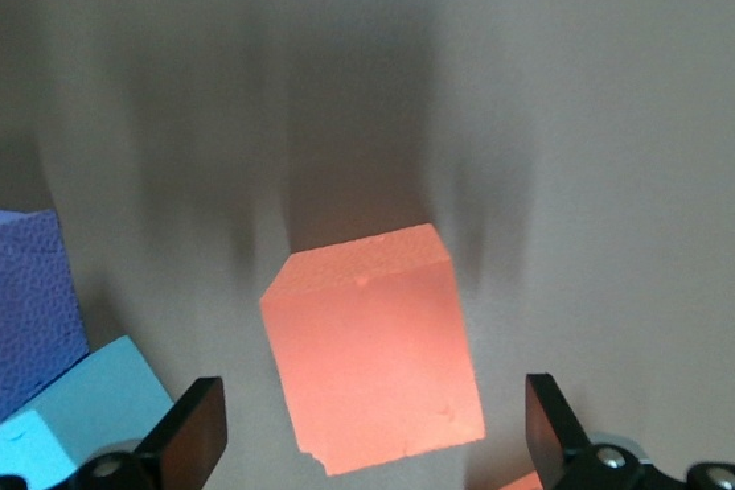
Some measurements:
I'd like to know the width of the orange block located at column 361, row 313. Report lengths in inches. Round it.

2 in.

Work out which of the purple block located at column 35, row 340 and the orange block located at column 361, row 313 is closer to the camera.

The orange block.

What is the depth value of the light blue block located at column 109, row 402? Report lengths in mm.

182 mm.

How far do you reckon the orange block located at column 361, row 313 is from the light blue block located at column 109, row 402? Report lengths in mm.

105 mm.

